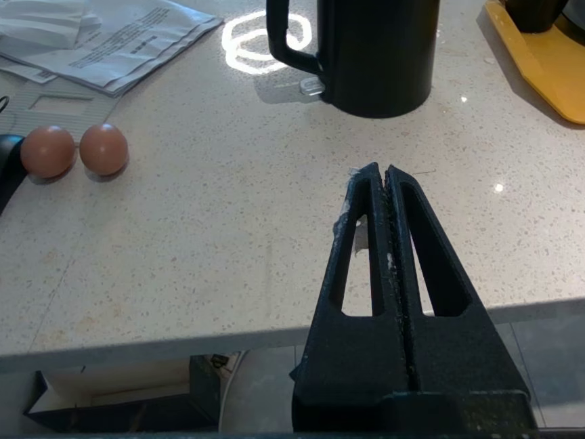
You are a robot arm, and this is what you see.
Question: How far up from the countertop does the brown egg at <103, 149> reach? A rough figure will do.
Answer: It's 4 cm tall.

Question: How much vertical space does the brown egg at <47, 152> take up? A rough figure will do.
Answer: Its top is 4 cm up.

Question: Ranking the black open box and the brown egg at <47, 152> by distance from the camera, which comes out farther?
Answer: The black open box, by depth.

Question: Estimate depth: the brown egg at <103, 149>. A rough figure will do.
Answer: It's about 43 cm away.

